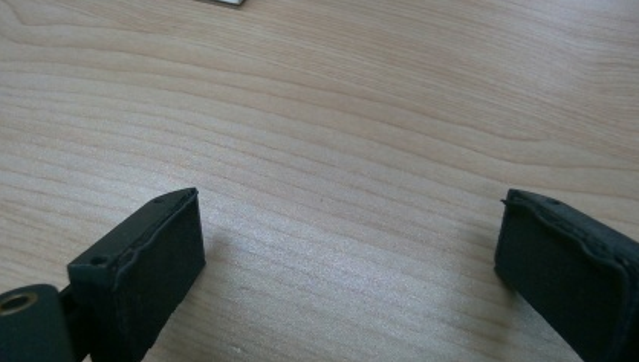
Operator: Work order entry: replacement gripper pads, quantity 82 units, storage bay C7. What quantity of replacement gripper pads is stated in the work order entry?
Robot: 82 units.
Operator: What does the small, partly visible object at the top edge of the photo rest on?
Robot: The light wooden surface.
Operator: What depth does the camera see the wooden table at (x=341, y=113) at? (Unit: mm)
Robot: 124 millimetres.
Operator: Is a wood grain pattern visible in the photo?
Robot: Yes, it is visible.
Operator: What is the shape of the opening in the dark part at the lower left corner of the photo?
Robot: Round.
